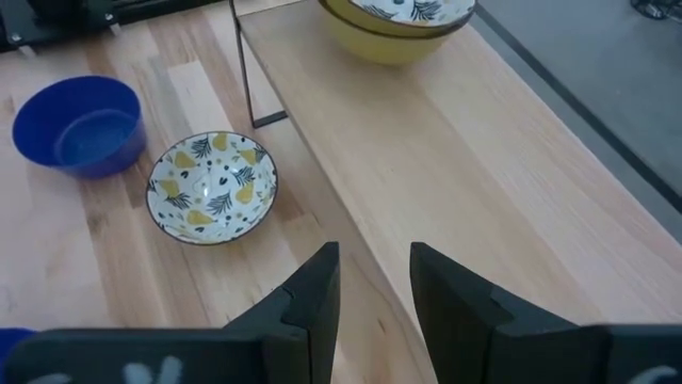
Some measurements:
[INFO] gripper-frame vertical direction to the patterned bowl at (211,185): Down
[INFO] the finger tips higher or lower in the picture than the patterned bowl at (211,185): Lower
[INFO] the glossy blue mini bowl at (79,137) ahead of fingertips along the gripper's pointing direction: 295 mm
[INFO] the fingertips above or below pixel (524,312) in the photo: Above
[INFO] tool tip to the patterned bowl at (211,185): 303 mm
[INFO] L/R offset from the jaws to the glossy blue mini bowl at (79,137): Left: 314 mm
